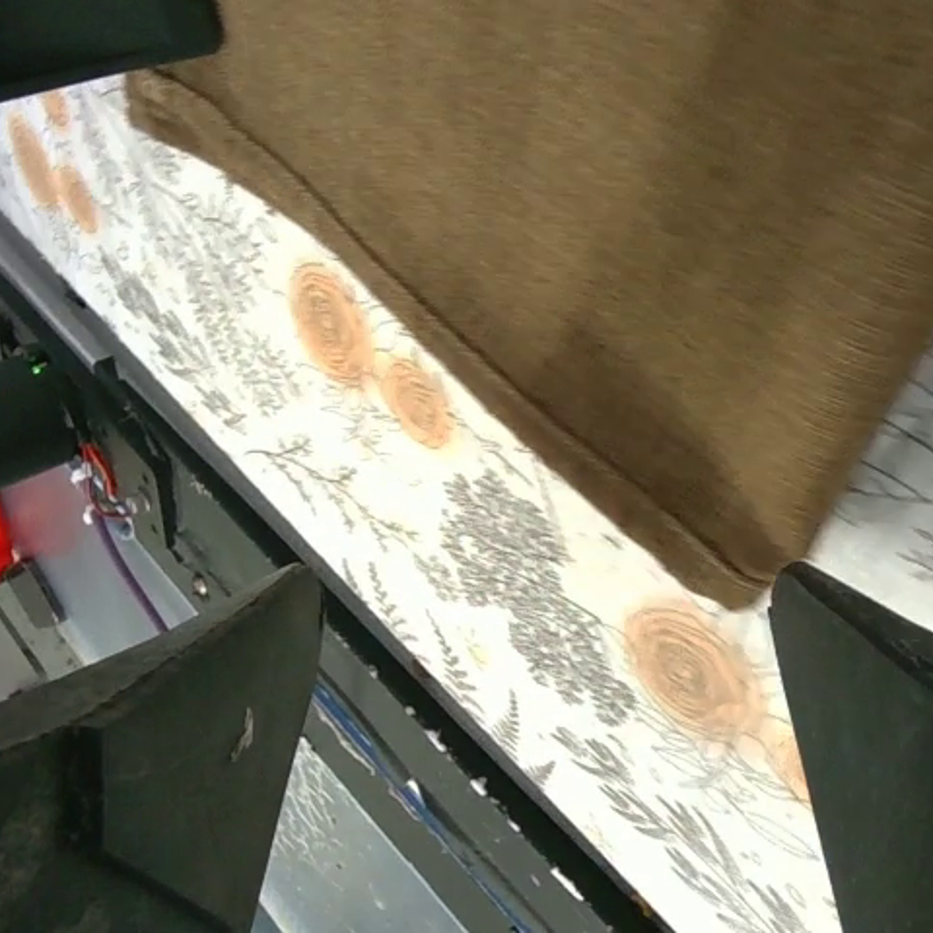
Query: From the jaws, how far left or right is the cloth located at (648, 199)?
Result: Right by 2 centimetres
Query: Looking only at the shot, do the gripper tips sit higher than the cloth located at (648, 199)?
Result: No
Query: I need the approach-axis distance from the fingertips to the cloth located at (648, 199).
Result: About 6 centimetres
